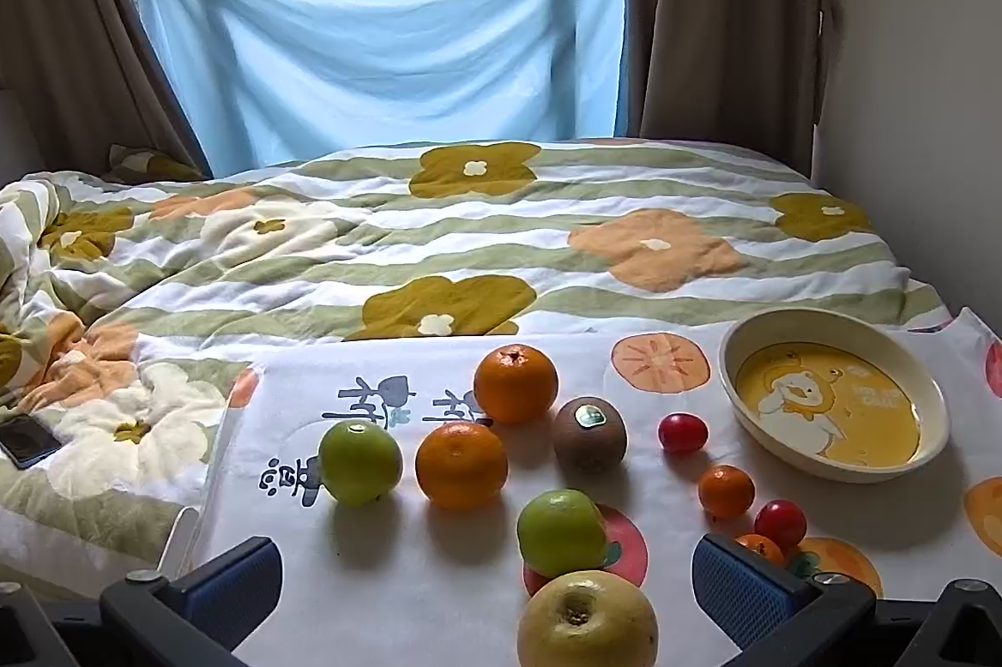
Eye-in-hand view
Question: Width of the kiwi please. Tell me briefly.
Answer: Best guess: 50 mm.

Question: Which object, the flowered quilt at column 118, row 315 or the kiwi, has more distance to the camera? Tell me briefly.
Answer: The flowered quilt.

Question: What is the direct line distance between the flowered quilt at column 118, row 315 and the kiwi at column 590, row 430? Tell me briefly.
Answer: Best guess: 940 mm.

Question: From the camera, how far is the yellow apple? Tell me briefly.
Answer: Looks like 279 mm.

